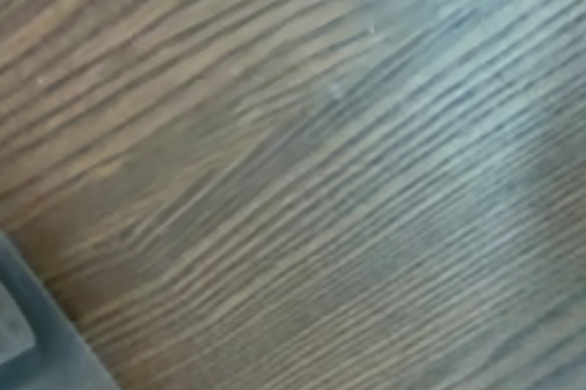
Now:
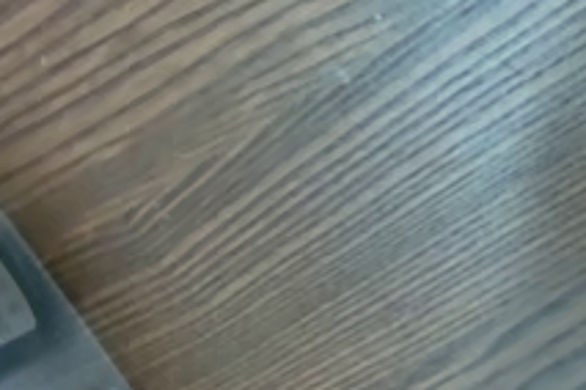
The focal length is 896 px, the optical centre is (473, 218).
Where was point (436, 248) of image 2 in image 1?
[432, 259]
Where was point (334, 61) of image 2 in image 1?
[328, 75]
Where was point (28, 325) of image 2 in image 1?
[28, 343]
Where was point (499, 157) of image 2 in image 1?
[493, 168]
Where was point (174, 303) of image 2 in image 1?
[173, 319]
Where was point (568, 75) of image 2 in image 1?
[560, 85]
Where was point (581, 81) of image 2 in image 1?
[574, 90]
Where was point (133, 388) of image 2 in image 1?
out of view
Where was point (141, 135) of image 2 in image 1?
[138, 153]
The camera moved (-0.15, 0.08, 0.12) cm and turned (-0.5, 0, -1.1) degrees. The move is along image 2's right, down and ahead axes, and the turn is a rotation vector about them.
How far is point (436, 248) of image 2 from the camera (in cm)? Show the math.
Same point in image 1: (432, 259)
Lens distortion: small
Corrected for the turn = (432, 259) rotated by (0.5, 0, 1.1) degrees = (431, 250)
Shift in x = 431 - 436 = -5 px, too small to triangulate
Depth by eye ≈ 28.2 cm
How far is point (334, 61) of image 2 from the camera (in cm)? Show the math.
Same point in image 1: (328, 75)
Lens distortion: small
Corrected for the turn = (328, 75) rotated by (0.5, 0, 1.1) degrees = (331, 64)
Shift in x = 331 - 334 = -3 px, too small to triangulate
Depth by eye ≈ 27.5 cm
